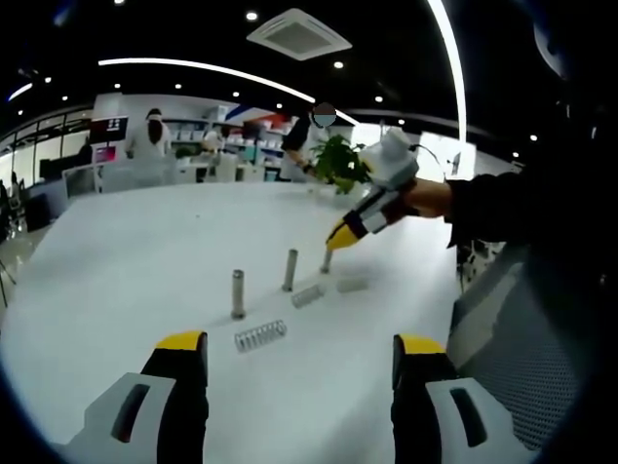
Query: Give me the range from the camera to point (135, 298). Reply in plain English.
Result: The camera is separated from point (135, 298) by 178 mm.
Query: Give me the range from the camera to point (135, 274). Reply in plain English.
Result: The camera is separated from point (135, 274) by 218 mm.
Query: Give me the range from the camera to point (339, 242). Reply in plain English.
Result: The camera is separated from point (339, 242) by 305 mm.
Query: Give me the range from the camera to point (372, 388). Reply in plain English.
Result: The camera is separated from point (372, 388) by 141 mm.
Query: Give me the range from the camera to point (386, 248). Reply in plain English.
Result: The camera is separated from point (386, 248) by 508 mm.
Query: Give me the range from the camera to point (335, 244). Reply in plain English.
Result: The camera is separated from point (335, 244) by 308 mm.
